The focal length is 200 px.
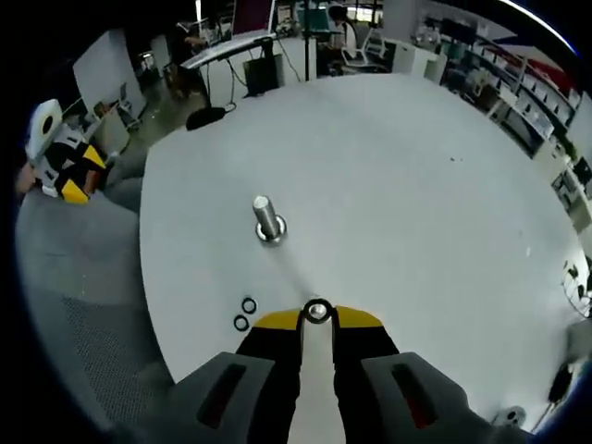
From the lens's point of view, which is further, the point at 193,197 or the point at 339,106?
the point at 339,106

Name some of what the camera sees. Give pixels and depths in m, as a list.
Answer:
- round metal washer (317, 312): 0.120 m

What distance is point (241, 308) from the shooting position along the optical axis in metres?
0.19

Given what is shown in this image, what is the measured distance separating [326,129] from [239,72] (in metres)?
1.99

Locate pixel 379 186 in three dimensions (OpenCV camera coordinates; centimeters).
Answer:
(10.5, -5.3, 27.5)

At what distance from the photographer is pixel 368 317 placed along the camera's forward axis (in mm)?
89

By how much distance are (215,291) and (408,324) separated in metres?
0.23

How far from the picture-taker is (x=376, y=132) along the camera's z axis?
0.35m

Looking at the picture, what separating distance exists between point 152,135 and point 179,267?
9.283ft

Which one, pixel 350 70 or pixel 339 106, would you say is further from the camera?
pixel 350 70

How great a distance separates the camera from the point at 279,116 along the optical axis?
39.2 centimetres

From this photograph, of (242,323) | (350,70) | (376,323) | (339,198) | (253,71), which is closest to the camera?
(376,323)

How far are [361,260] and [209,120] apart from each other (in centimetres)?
46.6

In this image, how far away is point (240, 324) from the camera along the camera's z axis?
18.4 centimetres

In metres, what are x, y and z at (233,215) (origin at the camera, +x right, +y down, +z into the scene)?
(-0.104, -0.010, 0.257)

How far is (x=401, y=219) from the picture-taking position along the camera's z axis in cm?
24.5

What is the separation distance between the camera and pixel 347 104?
415 millimetres

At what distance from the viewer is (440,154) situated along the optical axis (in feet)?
1.05
